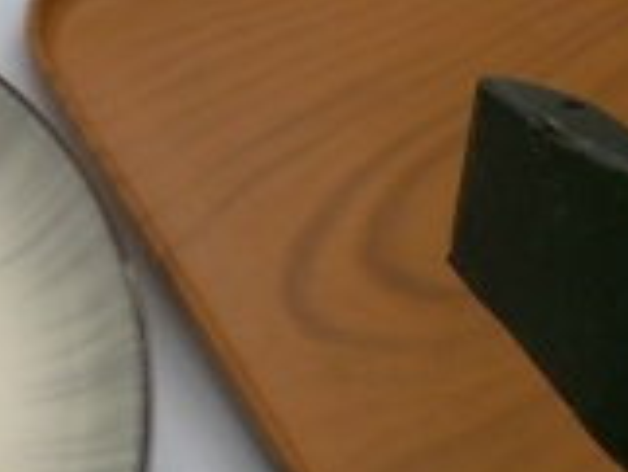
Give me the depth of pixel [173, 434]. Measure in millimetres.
189 millimetres from the camera.
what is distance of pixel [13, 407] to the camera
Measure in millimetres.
Pixel [13, 407] sits about 170 millimetres away.
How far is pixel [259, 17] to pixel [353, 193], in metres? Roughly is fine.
I'd say 0.06 metres.
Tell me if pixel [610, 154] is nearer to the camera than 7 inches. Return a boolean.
true
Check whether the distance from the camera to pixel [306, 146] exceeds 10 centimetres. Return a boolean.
true
